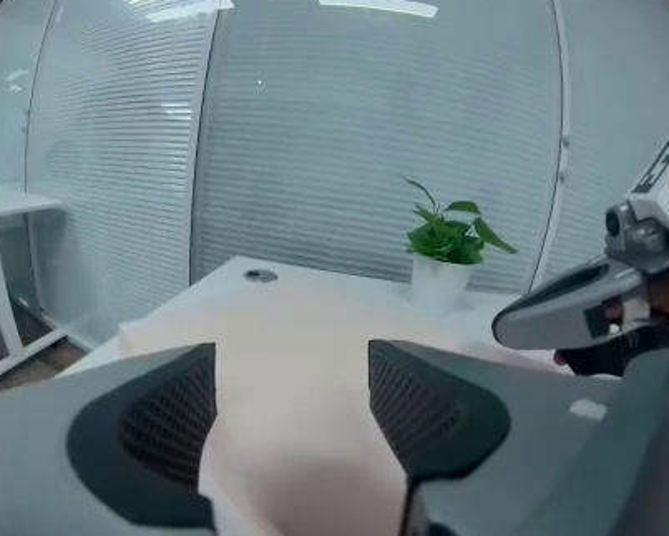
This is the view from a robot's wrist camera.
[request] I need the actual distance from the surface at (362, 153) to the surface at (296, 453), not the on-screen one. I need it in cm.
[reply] 63.0
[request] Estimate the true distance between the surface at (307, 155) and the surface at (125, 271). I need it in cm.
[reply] 79.8
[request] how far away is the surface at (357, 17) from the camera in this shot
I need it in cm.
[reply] 48.3
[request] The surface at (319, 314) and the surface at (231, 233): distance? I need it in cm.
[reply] 44.9
